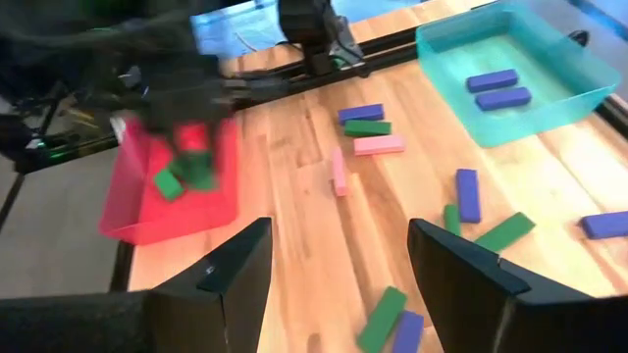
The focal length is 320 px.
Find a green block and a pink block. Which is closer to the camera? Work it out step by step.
Green block: at (383, 319), depth ~ 35.2 cm
Pink block: at (387, 143), depth ~ 49.3 cm
Compare the depths: 35.2 < 49.3
Answer: green block
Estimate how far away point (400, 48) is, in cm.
62.1
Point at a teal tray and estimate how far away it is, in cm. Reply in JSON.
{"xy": [496, 38], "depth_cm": 59.9}
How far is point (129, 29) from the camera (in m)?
0.245
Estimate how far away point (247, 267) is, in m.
0.074
